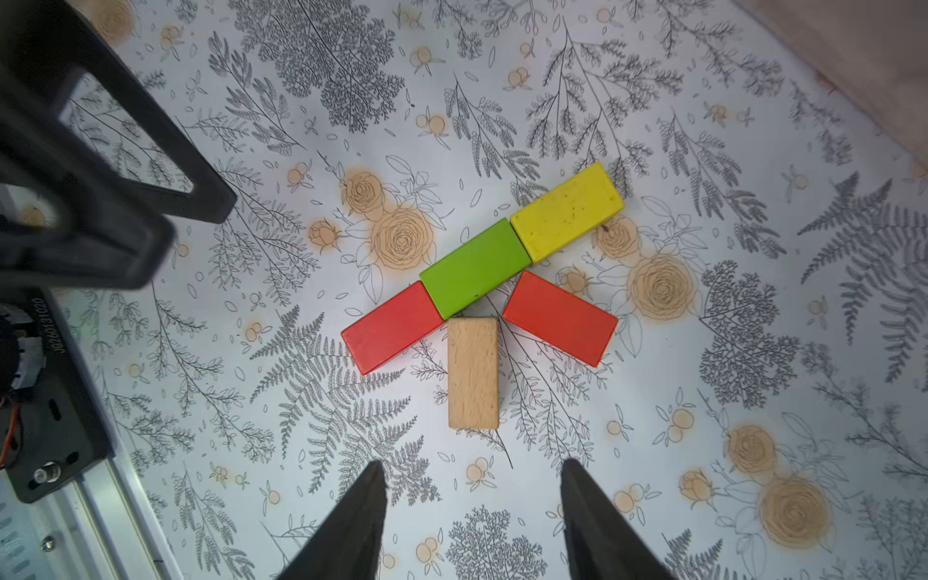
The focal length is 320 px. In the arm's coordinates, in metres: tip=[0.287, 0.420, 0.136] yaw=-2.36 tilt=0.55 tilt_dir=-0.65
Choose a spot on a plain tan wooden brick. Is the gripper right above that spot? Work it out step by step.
Plain tan wooden brick: pixel (471, 333)
Where the gripper would land: (482, 400)
Error right in the picture ≈ -0.007 m
Error up in the picture ≈ 0.035 m
Picture right, in the arm's axes = (cos(yaw), sin(yaw)) = (cos(-2.36), sin(-2.36)) = (-0.710, -0.704)
Picture up, in the arm's axes = (-sin(yaw), cos(yaw)) = (0.704, -0.710)
Move = error right × picture right + error up × picture up = -0.007 × (-0.710, -0.704) + 0.035 × (0.704, -0.710) = (0.030, -0.020) m
Target = tip + move = (0.287, 0.420) + (0.030, -0.020) = (0.317, 0.400) m
Length of the move = √(0.030² + (-0.020)²) = 0.036 m
Lined up (within 0.02 m)? 0.036 ≥ 0.02, so no
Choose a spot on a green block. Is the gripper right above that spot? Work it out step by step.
Green block: pixel (491, 258)
Where the gripper would land: (482, 400)
Error right in the picture ≈ 0.005 m
Error up in the picture ≈ 0.076 m
Picture right, in the arm's axes = (cos(yaw), sin(yaw)) = (cos(-2.36), sin(-2.36)) = (-0.710, -0.704)
Picture up, in the arm's axes = (-sin(yaw), cos(yaw)) = (0.704, -0.710)
Move = error right × picture right + error up × picture up = 0.005 × (-0.710, -0.704) + 0.076 × (0.704, -0.710) = (0.050, -0.057) m
Target = tip + move = (0.287, 0.420) + (0.050, -0.057) = (0.337, 0.363) m
Length of the move = √(0.050² + (-0.057)²) = 0.076 m
Lined up (within 0.02 m)? 0.076 ≥ 0.02, so no
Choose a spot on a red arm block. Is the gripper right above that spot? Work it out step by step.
Red arm block: pixel (562, 319)
Where the gripper would land: (482, 400)
Error right in the picture ≈ 0.044 m
Error up in the picture ≈ 0.043 m
Picture right, in the arm's axes = (cos(yaw), sin(yaw)) = (cos(-2.36), sin(-2.36)) = (-0.710, -0.704)
Picture up, in the arm's axes = (-sin(yaw), cos(yaw)) = (0.704, -0.710)
Move = error right × picture right + error up × picture up = 0.044 × (-0.710, -0.704) + 0.043 × (0.704, -0.710) = (-0.001, -0.062) m
Target = tip + move = (0.287, 0.420) + (-0.001, -0.062) = (0.286, 0.358) m
Length of the move = √((-0.001)² + (-0.062)²) = 0.062 m
Lined up (within 0.02 m)? 0.062 ≥ 0.02, so no
